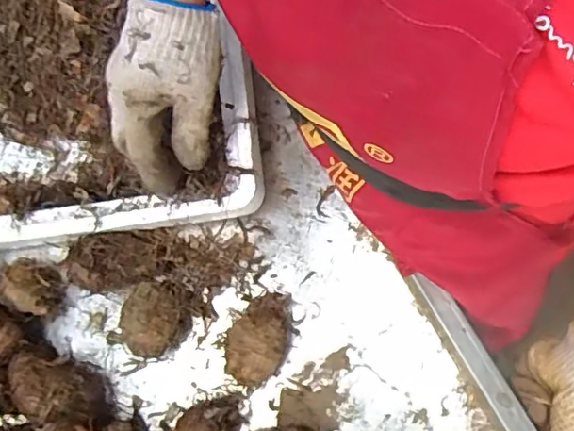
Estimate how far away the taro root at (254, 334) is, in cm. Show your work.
Opposite edges: (286, 297), (237, 383)
Real size ≈ 8.0 cm
Size in pixels = sqrt((286 - 237)^2 + (383 - 297)^2) = 99 px
Focal length ≈ 560 px
Depth = focal length * real size / size in pixels = 560 * 8.0 / 99 = 45.3 cm
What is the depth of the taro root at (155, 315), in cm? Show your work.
Opposite edges: (155, 281), (155, 358)
Real size ≈ 6.3 cm
Size in pixels = 358 - 281 = 77 px
Depth = focal length * real size / size in pixels = 560 * 6.3 / 77 = 45.8 cm
